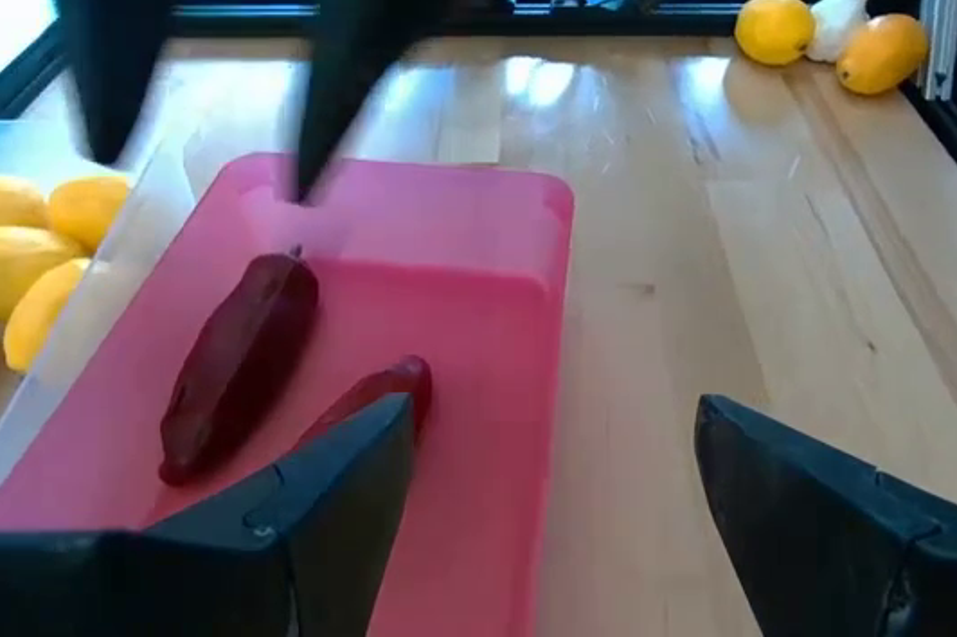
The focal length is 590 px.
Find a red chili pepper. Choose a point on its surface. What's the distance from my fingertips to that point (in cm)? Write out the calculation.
Where the fingertips would meet: pixel (559, 421), depth ≈ 11.0 cm
Red chili pepper: pixel (245, 351), depth ≈ 27.2 cm
Forward = object depth - fingertip depth = 27.2 - 11.0 = 16.2 cm
Right of the fingertips ≈ -13.2 cm
Down from the fingertips ≈ -0.4 cm
Distance = √(forward² + right² + down²) = √(16.2² + (-13.2)² + (-0.4)²) = 20.9 cm
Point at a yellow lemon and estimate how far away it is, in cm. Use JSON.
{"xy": [774, 22], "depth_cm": 46.9}
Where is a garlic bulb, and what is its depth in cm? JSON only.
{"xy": [833, 26], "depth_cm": 46.7}
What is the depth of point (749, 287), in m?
0.336
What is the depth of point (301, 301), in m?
0.303
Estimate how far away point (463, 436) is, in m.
0.279
